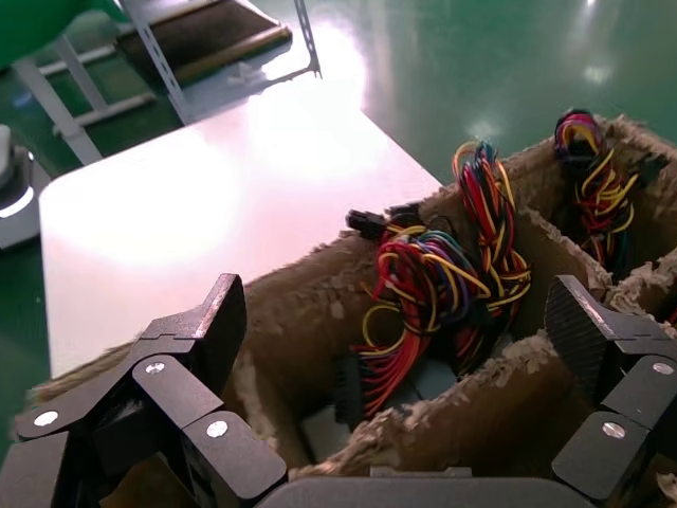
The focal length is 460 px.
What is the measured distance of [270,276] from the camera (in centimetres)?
26.3

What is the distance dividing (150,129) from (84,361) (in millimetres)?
1718

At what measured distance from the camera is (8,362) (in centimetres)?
143.1

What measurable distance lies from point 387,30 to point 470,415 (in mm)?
2562

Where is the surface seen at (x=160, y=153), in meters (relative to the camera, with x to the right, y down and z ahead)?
(-0.331, -0.186, 0.880)

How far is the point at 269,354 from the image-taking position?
0.282 meters

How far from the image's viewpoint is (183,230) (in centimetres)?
72.7

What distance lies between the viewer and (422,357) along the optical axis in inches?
11.95

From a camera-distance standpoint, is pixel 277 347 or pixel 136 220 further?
pixel 136 220

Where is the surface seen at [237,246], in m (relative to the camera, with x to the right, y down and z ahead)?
(-0.146, -0.011, 0.683)

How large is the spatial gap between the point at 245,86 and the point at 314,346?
1408 mm

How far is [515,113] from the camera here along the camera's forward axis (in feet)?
5.936

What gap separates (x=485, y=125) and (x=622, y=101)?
54.9 centimetres

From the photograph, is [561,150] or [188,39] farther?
[188,39]

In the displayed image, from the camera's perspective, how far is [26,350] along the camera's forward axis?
1450 millimetres

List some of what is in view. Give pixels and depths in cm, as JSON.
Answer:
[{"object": "power supply", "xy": [421, 386], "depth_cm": 30.3}]

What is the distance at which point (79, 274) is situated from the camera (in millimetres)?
705

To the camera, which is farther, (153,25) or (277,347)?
(153,25)
